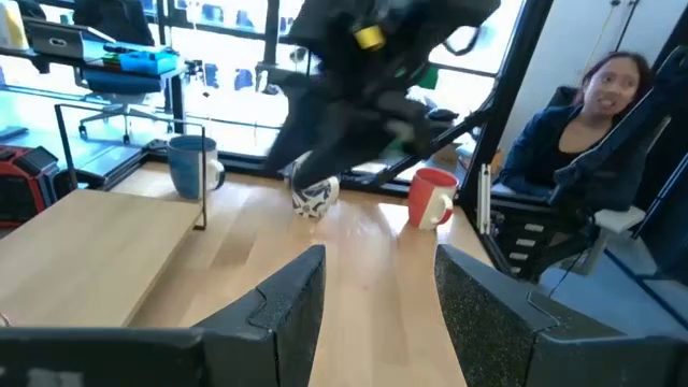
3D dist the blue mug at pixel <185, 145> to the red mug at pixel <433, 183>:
19in
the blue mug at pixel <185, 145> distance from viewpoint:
25in
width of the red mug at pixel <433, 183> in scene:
4in
